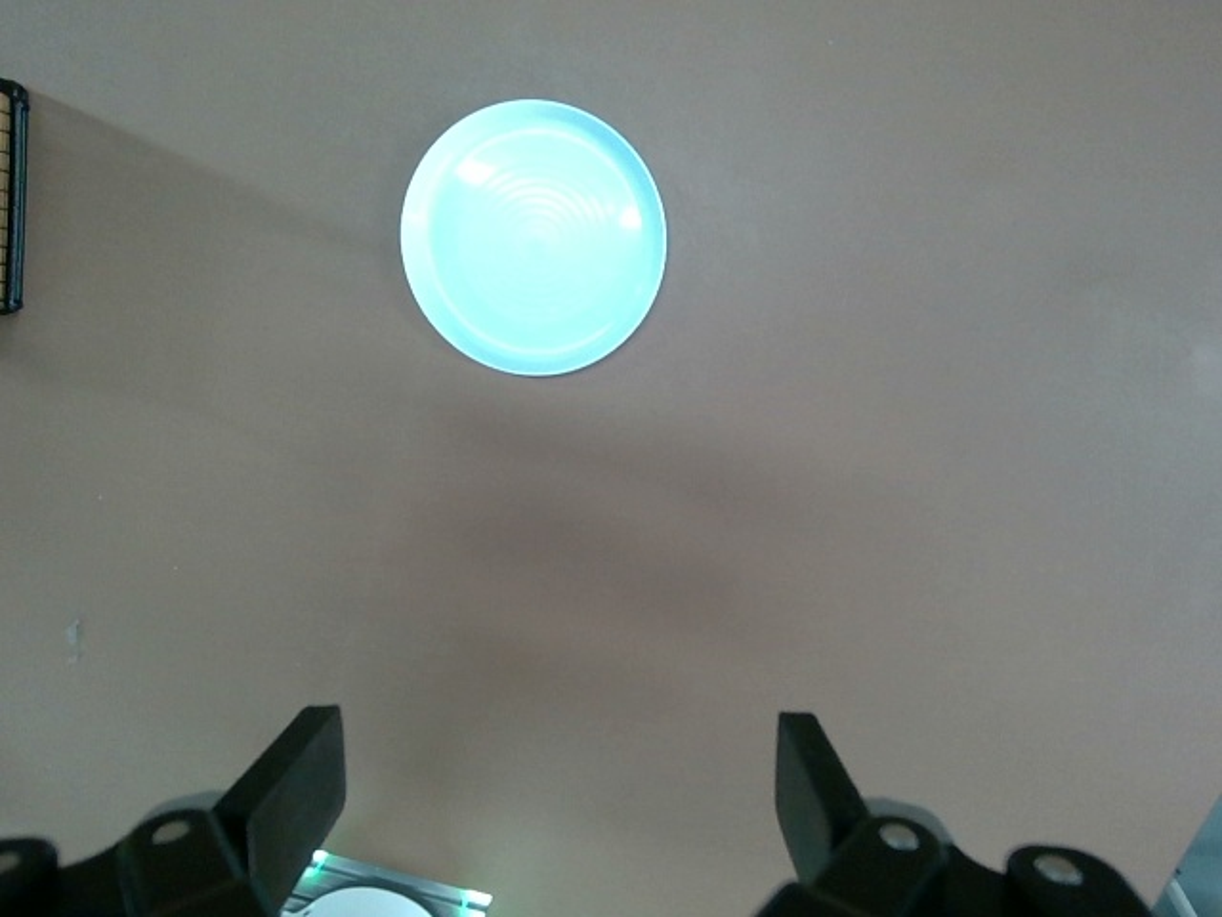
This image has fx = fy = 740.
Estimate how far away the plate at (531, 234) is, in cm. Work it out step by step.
Physical span ~ 18.7 cm
Edge pixels: (533, 100), (533, 375)
Span in the image = 375 - 100 = 275 px
Distance from the camera = focal length * physical span / span in the image = 740 * 18.7 / 275 = 50.3 cm
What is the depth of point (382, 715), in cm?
62.1
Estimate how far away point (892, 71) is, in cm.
50.4
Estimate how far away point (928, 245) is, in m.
0.531
